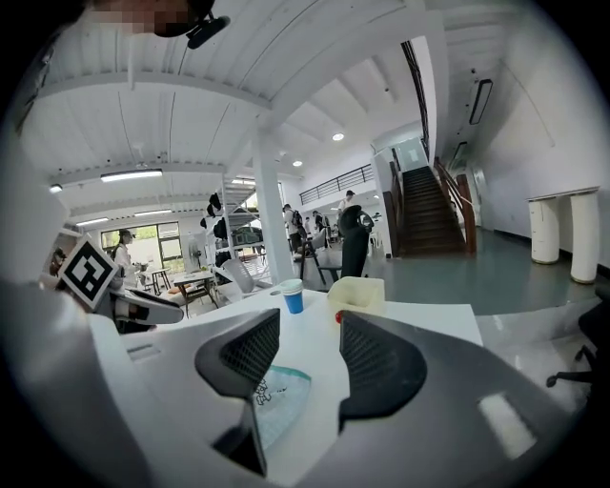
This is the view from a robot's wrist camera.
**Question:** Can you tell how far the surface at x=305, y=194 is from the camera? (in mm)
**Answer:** About 7593 millimeters

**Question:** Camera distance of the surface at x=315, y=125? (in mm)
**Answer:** About 5295 millimeters

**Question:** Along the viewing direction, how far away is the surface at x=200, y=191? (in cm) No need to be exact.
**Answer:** About 360 centimeters

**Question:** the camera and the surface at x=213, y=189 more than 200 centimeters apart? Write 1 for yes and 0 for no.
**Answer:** 1

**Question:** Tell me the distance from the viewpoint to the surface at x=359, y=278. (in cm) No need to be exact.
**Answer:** About 36 centimeters

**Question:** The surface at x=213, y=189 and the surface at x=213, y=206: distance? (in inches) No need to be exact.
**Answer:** About 92 inches

